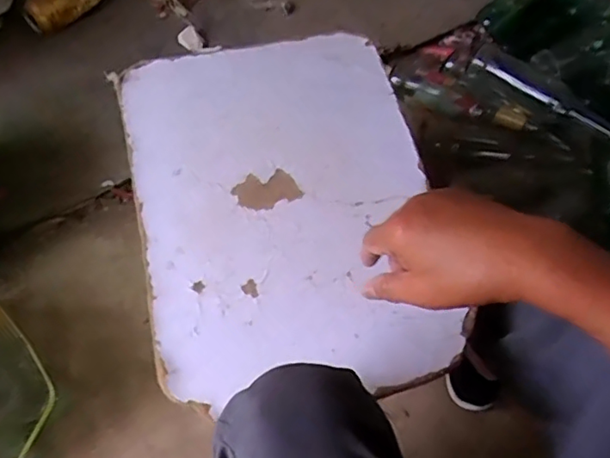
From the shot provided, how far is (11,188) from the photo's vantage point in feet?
2.997

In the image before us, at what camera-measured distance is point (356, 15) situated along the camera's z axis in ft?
3.338

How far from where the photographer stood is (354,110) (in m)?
0.685

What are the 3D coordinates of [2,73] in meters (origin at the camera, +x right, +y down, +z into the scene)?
(-0.519, -0.266, 0.978)

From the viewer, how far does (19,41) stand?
1.004 m

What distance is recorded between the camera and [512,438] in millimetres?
769

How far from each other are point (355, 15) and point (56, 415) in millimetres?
804

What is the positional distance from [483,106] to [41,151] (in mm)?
732

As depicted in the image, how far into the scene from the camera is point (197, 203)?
2.068 ft

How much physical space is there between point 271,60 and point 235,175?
0.169 meters

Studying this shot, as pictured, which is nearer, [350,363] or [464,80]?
[350,363]

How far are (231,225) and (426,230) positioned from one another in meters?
0.287

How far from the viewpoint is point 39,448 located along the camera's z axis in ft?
2.539

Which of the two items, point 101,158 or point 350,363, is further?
point 101,158

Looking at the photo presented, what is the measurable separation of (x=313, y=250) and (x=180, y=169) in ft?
0.588

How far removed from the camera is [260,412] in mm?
364

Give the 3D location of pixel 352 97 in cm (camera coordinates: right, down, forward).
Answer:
(5.7, -15.7, 68.7)

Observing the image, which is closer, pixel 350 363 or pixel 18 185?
pixel 350 363

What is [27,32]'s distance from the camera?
1.006 meters

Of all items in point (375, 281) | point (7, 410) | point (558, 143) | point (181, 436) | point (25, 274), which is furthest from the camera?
point (558, 143)

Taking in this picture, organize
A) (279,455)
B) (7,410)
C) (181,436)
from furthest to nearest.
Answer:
(181,436)
(7,410)
(279,455)

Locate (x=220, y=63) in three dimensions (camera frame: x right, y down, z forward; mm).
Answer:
(-106, -207, 717)

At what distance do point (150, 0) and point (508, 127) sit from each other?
676mm
